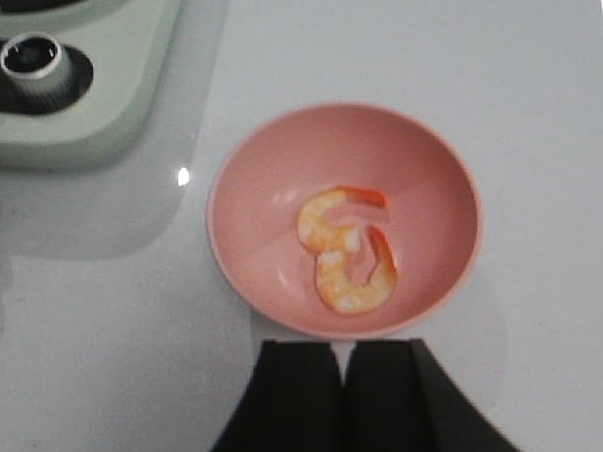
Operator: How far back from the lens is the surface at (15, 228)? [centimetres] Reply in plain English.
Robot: 38.4 cm, roughly.
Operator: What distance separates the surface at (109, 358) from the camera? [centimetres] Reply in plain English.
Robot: Somewhere near 34.6 cm.
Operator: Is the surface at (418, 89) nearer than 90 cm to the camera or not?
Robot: yes
